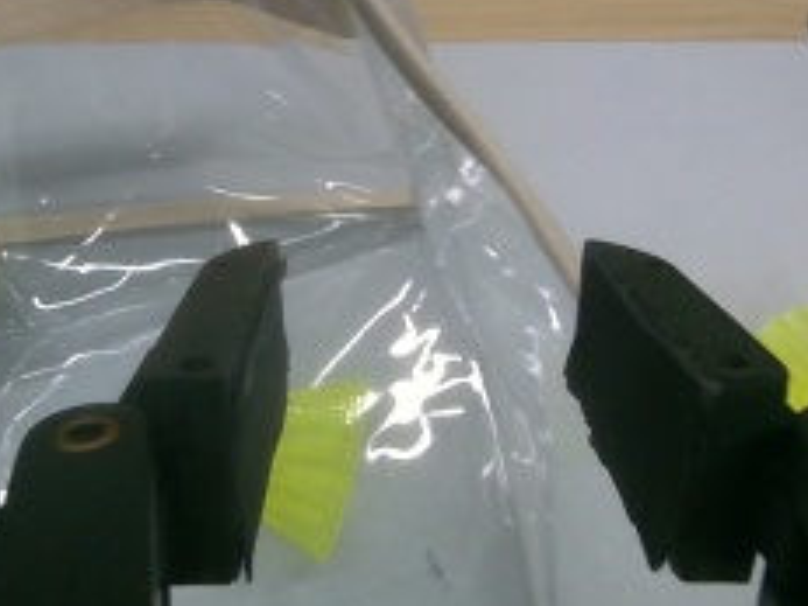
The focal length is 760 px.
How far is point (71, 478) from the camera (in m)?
0.062
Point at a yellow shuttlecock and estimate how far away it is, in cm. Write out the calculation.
Position in the image: (316, 457)
Edge pixels: (299, 548), (331, 386)
Apparent size = √((331 - 299)² + (548 - 386)²) = 165 px
Physical size ≈ 6.2 cm
Depth = focal length · physical size / apparent size = 760 · 6.2 / 165 = 28.6 cm
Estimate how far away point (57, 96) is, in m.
0.324
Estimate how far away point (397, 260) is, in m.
0.334
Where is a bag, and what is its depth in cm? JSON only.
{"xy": [54, 71], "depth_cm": 32.9}
